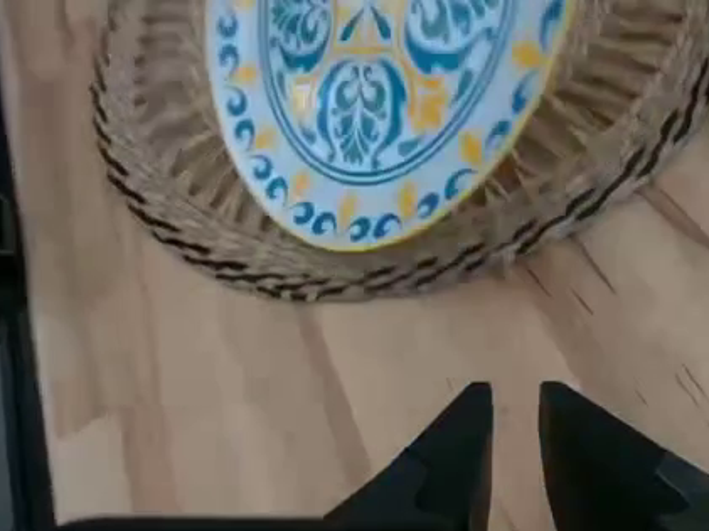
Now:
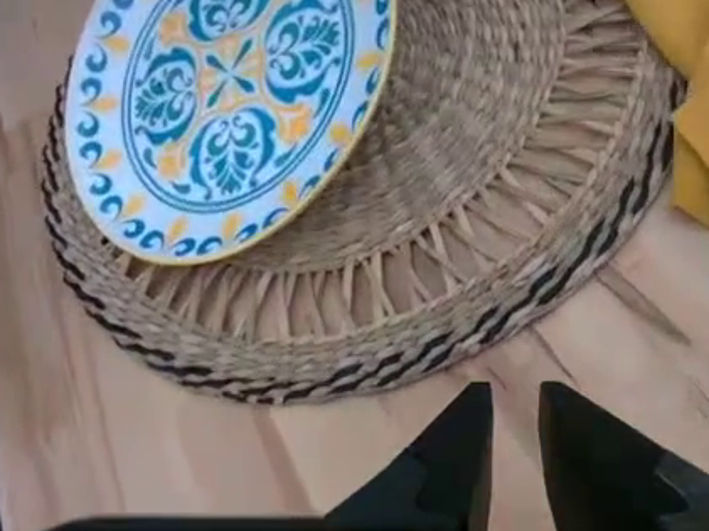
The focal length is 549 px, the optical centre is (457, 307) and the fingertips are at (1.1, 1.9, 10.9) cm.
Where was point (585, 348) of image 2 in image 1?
[624, 258]
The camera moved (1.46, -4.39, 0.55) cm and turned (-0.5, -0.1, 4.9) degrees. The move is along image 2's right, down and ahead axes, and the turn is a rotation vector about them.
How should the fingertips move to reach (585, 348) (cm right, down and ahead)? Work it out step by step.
Match in image 1: (624, 258)
Lens distortion: small
Corrected for the turn = (624, 258) rotated by (0.5, 0.1, -4.9) degrees = (620, 239)
Parallax in y = 239 − 348 = -109 px
Pixels from centre = 239 − 307 = -68 px
Depth = (focal length × move down − pixels from centre × move ahead) / parallax = (549 × (-4.39) − (-68) × 0.55) / (-109) = (-2410.11 − (-37.4)) / (-109) = -2372.71 / (-109) = 21.8 cm
Right of the camera = (x − centre x) × depth / focal length = (585 − 457) × 21.8 / 549 = 5.1 cm
Down from the camera = (y − centre y) × depth / focal length = (348 − 307) × 21.8 / 549 = 1.6 cm
From the fingertips = (right, down, depth) − fingertips = (5.1, 1.6, 21.8) − (1.1, 1.9, 10.9) = (4.0, -0.3, 10.9) cm
Is that point where the fingertips would close? no
